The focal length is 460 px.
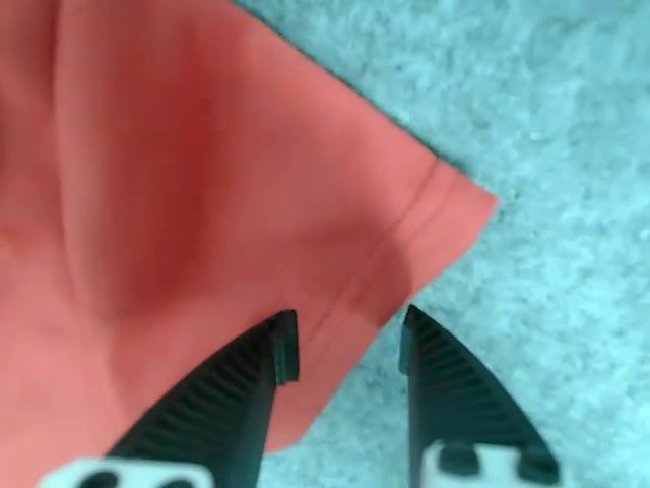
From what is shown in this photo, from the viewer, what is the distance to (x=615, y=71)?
0.11 metres

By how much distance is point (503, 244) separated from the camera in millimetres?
127

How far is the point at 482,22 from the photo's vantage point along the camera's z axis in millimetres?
100

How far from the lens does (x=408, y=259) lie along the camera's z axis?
0.12 metres

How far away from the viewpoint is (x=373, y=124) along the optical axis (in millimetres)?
107

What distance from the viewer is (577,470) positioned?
171 mm

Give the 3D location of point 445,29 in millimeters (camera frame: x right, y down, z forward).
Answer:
(27, -47, 100)

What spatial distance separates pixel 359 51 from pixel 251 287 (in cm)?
6.8

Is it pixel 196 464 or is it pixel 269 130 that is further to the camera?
pixel 269 130

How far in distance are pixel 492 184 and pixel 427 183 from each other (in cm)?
1.7

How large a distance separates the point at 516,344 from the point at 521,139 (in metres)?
0.07

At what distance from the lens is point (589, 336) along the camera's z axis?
143 millimetres

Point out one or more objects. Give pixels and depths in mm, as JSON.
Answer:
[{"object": "red shirt", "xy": [204, 183], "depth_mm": 119}]

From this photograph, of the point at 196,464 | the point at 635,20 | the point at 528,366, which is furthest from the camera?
the point at 528,366

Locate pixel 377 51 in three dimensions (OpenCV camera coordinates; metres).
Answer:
(0.012, -0.043, 0.102)

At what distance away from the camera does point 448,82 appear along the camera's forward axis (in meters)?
0.11

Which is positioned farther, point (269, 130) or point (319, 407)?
point (319, 407)

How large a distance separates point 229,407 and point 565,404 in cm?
12.0
